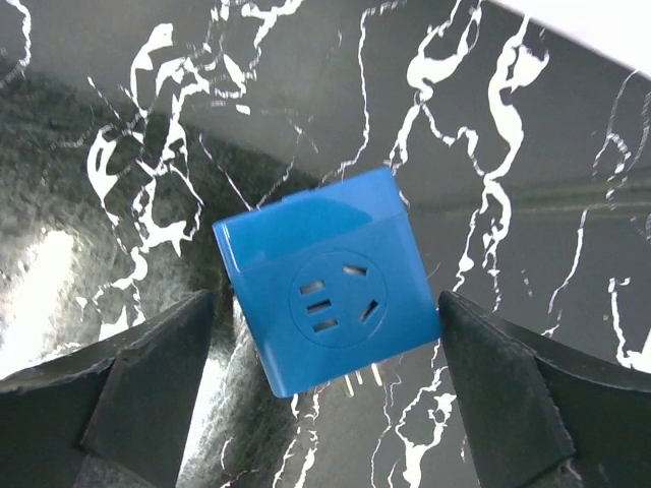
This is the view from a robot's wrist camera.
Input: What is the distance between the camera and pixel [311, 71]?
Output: approximately 7.0 in
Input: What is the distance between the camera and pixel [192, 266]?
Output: approximately 6.9 in
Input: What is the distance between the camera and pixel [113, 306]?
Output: approximately 6.8 in
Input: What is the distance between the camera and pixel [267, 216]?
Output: approximately 4.7 in
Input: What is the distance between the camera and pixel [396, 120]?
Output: approximately 7.2 in
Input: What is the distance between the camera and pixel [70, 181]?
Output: approximately 6.6 in
